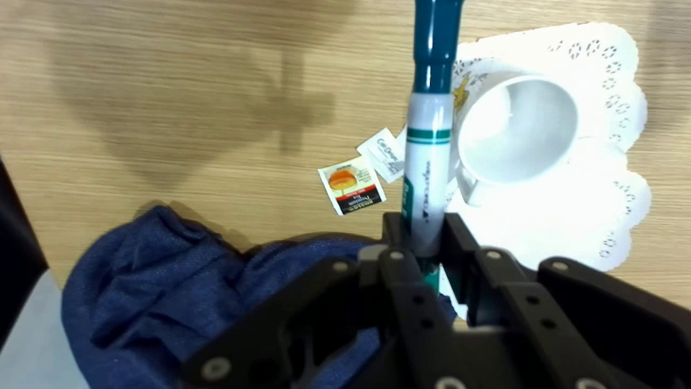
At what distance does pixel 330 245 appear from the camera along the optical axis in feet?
1.538

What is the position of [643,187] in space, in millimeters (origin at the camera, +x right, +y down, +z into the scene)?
(339, -9, 457)

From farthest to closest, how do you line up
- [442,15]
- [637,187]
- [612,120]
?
[637,187] > [612,120] > [442,15]

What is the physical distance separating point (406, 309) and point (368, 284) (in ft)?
0.093

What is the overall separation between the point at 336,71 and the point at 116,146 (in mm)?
240

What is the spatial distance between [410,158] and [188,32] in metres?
0.286

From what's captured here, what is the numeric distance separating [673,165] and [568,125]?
212mm

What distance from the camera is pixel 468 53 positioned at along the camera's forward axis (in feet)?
1.197

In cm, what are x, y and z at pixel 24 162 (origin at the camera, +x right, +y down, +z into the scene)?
(-34.1, -3.4, 41.6)

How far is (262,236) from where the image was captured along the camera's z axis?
48.0 cm

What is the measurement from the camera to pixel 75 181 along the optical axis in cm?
43.1

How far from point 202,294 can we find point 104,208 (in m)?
0.149

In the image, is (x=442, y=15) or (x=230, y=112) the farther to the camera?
(x=230, y=112)

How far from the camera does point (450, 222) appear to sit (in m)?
0.155

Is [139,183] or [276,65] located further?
[139,183]

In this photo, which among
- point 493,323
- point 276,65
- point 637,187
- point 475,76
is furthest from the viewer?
point 637,187

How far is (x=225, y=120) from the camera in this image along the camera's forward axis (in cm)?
39.8

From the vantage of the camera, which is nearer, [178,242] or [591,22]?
[591,22]

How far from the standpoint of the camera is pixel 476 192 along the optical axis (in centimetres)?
38.3

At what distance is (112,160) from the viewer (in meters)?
0.418

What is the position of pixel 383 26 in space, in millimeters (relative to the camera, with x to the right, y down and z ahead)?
(30, -150, 352)

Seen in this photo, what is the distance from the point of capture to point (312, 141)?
41.3cm

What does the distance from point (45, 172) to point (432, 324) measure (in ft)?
1.583
